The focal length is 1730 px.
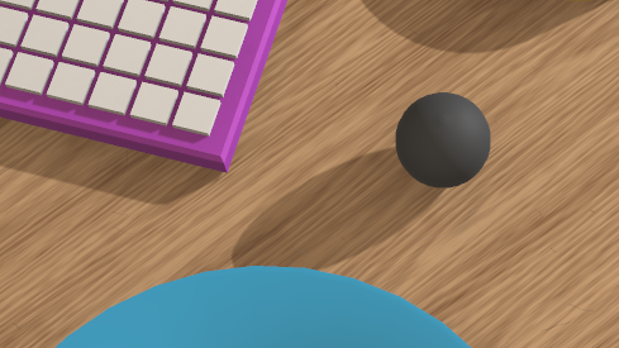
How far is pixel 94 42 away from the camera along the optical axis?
753 millimetres

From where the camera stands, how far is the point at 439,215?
2.377ft

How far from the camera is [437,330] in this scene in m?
0.686

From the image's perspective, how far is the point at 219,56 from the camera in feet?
2.456

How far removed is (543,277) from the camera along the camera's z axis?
2.326ft

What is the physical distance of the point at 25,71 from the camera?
750 mm

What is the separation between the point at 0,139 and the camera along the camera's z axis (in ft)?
2.485

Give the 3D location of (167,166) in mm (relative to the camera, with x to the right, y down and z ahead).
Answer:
(-61, -3, 745)

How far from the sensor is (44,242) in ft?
2.414

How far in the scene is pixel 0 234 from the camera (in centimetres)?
73.9

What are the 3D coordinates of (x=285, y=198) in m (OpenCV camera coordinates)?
(-0.010, 0.010, 0.734)
